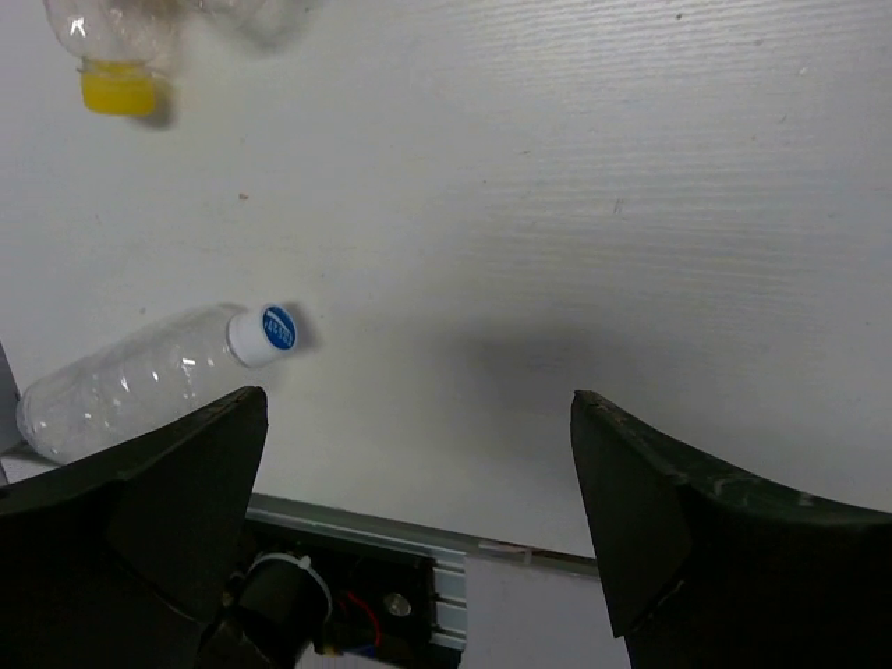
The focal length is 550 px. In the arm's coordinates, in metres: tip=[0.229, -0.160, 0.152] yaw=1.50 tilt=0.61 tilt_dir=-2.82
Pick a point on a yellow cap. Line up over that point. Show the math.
Yellow cap: at (119, 89)
Spot straight below the gripper: (500, 287)
Gap right in the image ≈ -0.190 m
Gap up in the image ≈ 0.097 m
Image right, in the arm's axes = (cos(yaw), sin(yaw)) = (cos(1.50), sin(1.50)) = (0.071, 0.997)
Image up, in the arm's axes = (-sin(yaw), cos(yaw)) = (-0.997, 0.071)
Move = gap right × image right + gap up × image up = -0.190 × (0.071, 0.997) + 0.097 × (-0.997, 0.071) = (-0.110, -0.183) m
Target = tip + move = (0.229, -0.160) + (-0.110, -0.183) = (0.119, -0.343) m
Length of the move = √((-0.110)² + (-0.183)²) = 0.214 m
Lined up before the move (within 0.02 m)? 0.214 ≥ 0.02, so no
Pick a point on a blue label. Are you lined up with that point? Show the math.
Blue label: at (280, 328)
Spot straight below the gripper: (500, 287)
Gap right in the image ≈ -0.115 m
Gap up in the image ≈ -0.023 m
Image right, in the arm's axes = (cos(yaw), sin(yaw)) = (cos(1.50), sin(1.50)) = (0.071, 0.997)
Image up, in the arm's axes = (-sin(yaw), cos(yaw)) = (-0.997, 0.071)
Move = gap right × image right + gap up × image up = -0.115 × (0.071, 0.997) + (-0.023) × (-0.997, 0.071) = (0.015, -0.116) m
Target = tip + move = (0.229, -0.160) + (0.015, -0.116) = (0.244, -0.276) m
Length of the move = √(0.015² + (-0.116)²) = 0.117 m
Lined up (within 0.02 m)? 0.117 ≥ 0.02, so no
